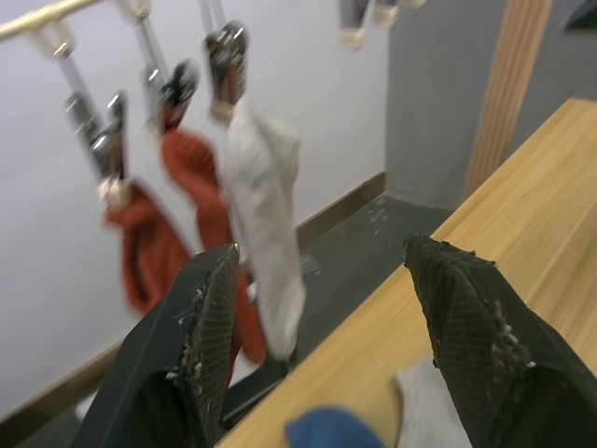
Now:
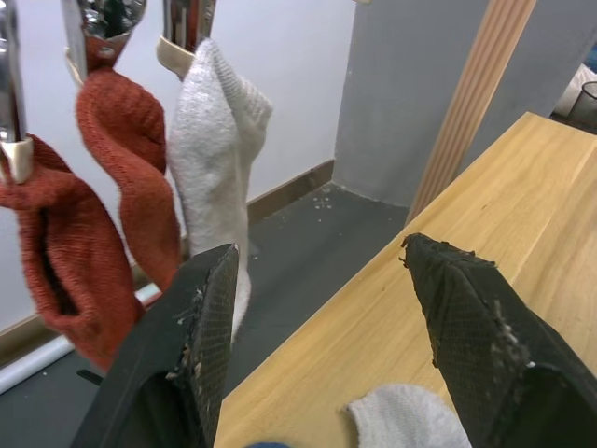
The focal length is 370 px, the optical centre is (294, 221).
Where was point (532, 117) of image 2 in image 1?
[575, 102]
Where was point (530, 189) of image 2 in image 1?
[572, 174]
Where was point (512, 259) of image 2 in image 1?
[553, 241]
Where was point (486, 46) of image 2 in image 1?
[512, 44]
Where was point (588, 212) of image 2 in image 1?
out of view
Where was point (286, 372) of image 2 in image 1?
[341, 352]
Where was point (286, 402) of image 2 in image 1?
[342, 376]
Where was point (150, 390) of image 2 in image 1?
on the gripper
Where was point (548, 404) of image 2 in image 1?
on the gripper
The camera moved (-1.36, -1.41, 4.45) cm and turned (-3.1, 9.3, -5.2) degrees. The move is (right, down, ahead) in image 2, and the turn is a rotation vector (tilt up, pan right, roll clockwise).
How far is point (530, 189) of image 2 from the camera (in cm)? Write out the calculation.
In image 1: (572, 174)
Lens distortion: too large to triangulate
Estimated depth: about 38.4 cm
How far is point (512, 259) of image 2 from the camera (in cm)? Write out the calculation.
In image 1: (553, 241)
Lens distortion: small
Corrected for the turn = (553, 241) rotated by (3.1, -9.3, 5.2) degrees = (470, 239)
Shift in x = 470 - 512 = -42 px
Pixels from centre = 470 - 294 = 176 px
Depth = (focal length * move right - pixels from centre * move ahead) / shift = (370 * (-1.36) - 176 * 4.45) / (-42) = (-503.2 - 783.2) / (-42) = -1286.4 / (-42) = 30.6 cm
